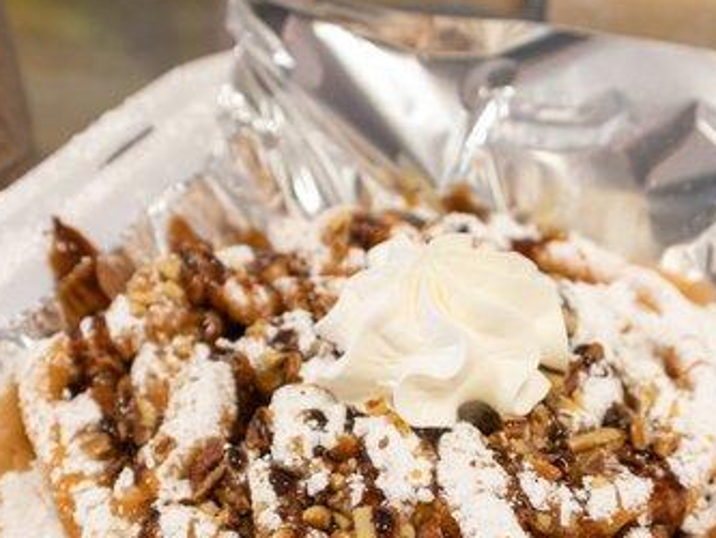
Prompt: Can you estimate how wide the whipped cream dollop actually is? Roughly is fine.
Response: 0.05 m

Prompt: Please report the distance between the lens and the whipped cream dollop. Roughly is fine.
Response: 0.34 m

